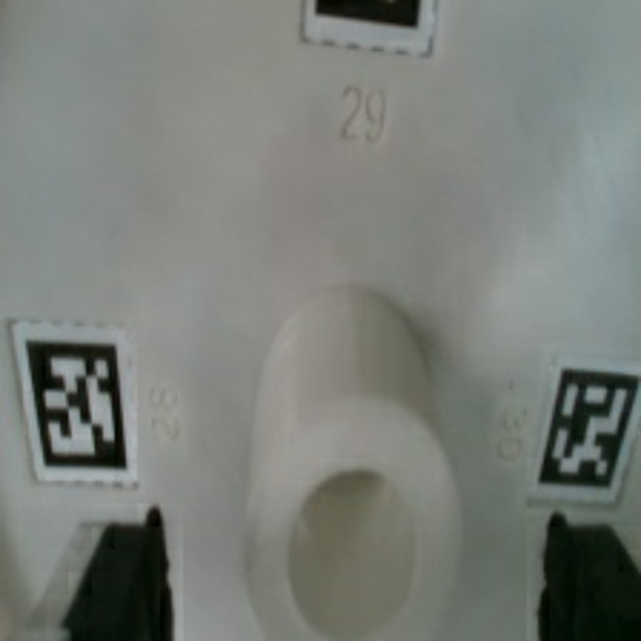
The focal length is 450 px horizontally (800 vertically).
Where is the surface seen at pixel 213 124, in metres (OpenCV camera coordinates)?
(-0.023, -0.022, 0.094)

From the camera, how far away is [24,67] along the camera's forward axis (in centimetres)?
8.9

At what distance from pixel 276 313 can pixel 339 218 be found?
0.065ft

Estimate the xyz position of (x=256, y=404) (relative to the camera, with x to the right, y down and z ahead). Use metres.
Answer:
(-0.017, 0.012, 0.110)

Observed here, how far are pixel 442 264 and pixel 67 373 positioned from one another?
0.09 meters

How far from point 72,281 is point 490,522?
113mm

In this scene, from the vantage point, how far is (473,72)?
0.311 feet

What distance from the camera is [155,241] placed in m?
0.10

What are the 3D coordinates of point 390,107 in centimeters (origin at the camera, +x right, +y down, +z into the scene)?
(1.4, -2.5, 9.6)

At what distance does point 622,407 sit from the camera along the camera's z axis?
119 millimetres

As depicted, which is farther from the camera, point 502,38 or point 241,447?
point 241,447

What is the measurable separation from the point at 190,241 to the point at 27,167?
34 millimetres

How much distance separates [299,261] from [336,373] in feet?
0.06

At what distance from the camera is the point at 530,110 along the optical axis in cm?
9.8

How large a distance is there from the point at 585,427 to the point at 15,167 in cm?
14.0

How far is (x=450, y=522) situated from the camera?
94 mm

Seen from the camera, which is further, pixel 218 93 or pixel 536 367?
pixel 536 367

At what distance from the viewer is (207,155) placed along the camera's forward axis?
0.10 metres

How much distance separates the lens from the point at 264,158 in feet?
0.32

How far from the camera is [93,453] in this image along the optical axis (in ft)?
0.38

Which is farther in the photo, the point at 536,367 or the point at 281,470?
the point at 536,367
